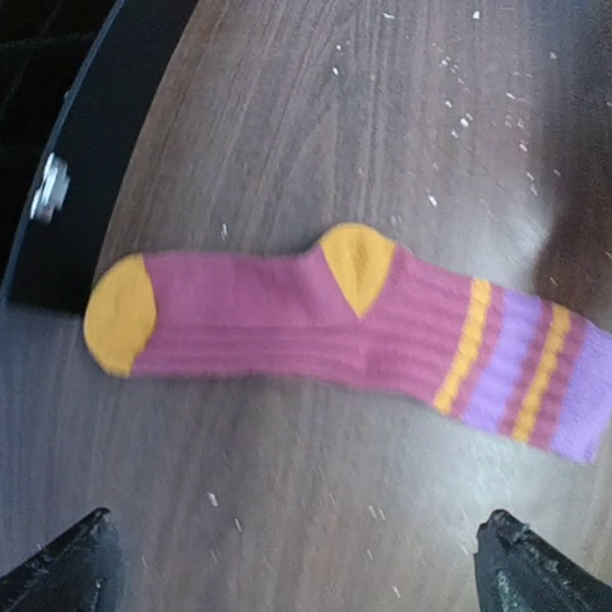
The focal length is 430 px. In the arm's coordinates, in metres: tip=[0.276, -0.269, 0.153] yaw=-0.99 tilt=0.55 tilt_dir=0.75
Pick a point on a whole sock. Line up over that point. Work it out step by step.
Whole sock: pixel (349, 332)
Where the gripper would land: (325, 442)
Offset right in the picture ~ 0.013 m
Offset up in the picture ~ 0.062 m
Picture right, in the arm's axes = (cos(yaw), sin(yaw)) = (cos(-0.99), sin(-0.99)) = (0.549, -0.836)
Picture up, in the arm's axes = (-sin(yaw), cos(yaw)) = (0.836, 0.549)
Move = offset right * picture right + offset up * picture up = 0.013 * (0.549, -0.836) + 0.062 * (0.836, 0.549) = (0.059, 0.023) m
Target = tip + move = (0.276, -0.269) + (0.059, 0.023) = (0.335, -0.246) m
Length of the move = sqrt(0.059**2 + 0.023**2) = 0.063 m
Lined up before the move (within 0.02 m)? 0.063 >= 0.02, so no
